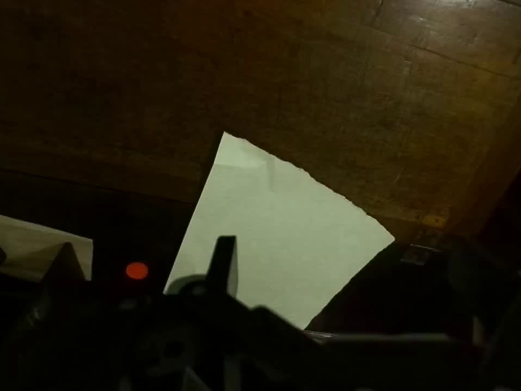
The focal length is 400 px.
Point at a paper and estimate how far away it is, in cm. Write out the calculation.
Position in the image: (309, 238)
Opposite edges: (195, 209), (357, 271)
Size in pixels = sqrt((357 - 195)^2 + (271 - 209)^2) = 173 px
Actual size ≈ 28.0 cm
Distance from the camera = focal length * actual size / size in pixels = 400 * 28.0 / 173 = 64.7 cm
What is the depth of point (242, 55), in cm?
45.0
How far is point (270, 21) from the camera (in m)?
0.431
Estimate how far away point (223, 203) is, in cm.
56.3
